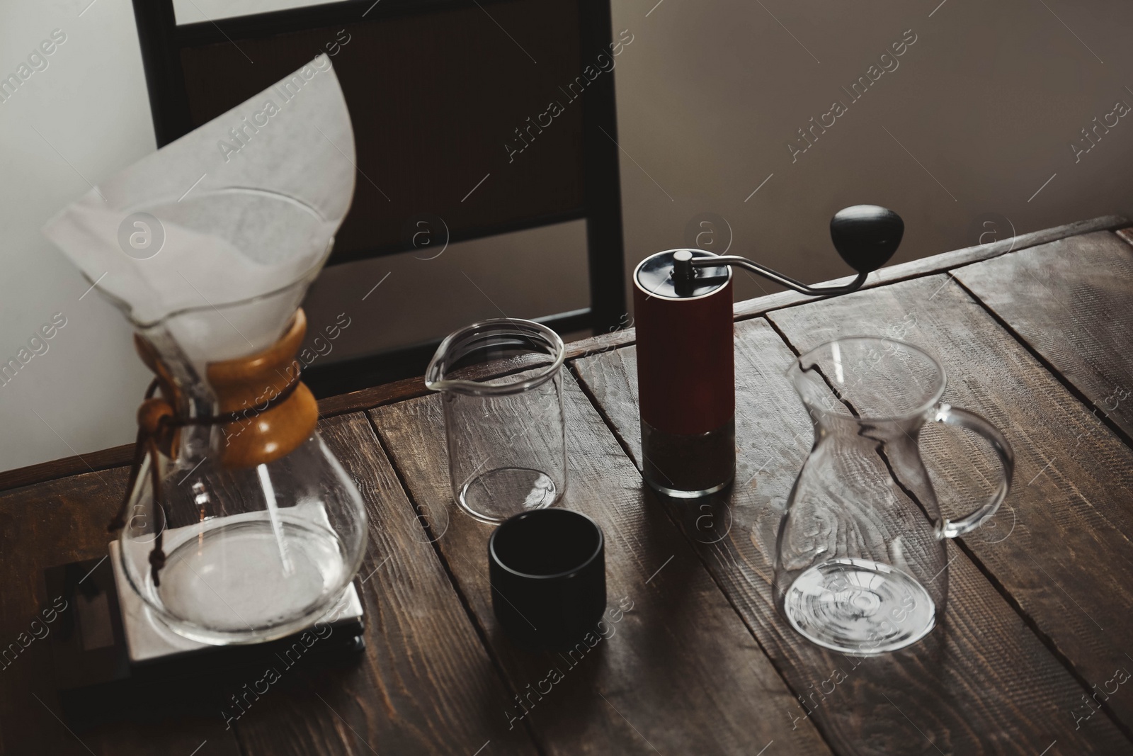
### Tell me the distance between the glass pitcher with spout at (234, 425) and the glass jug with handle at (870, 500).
31.5 cm

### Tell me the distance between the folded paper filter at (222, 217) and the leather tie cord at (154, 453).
12.4 cm

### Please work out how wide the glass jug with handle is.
10.5 cm

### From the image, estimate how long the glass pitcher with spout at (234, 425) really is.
21.3 cm

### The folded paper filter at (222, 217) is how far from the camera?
78.7 cm

